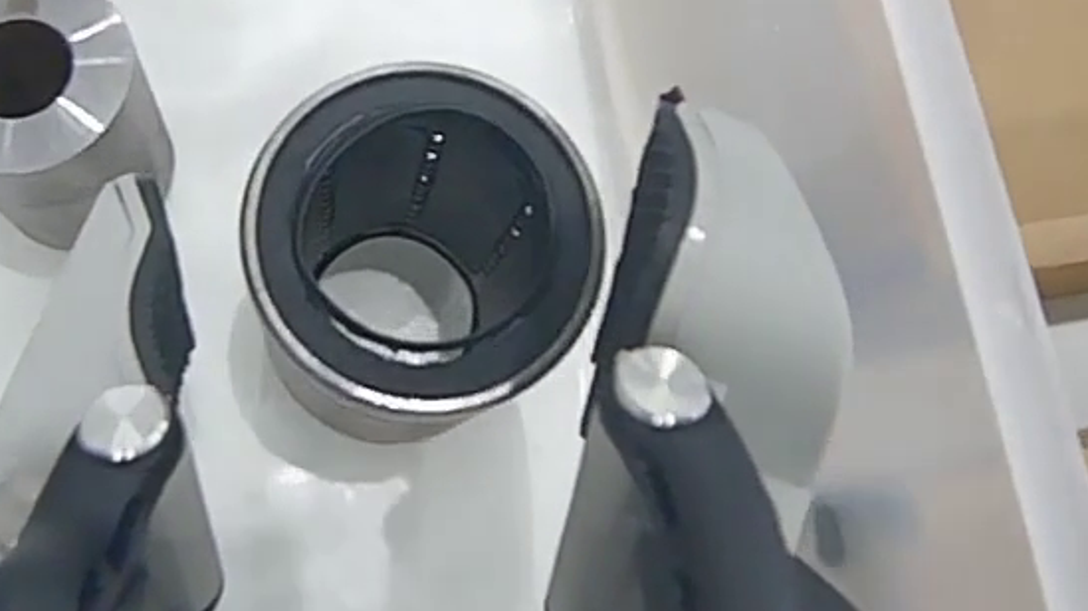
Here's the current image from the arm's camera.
width (the upright black-lined bearing):
5.0cm.
nearest to cam (the silver sleeve|the upright black-lined bearing):
The silver sleeve.
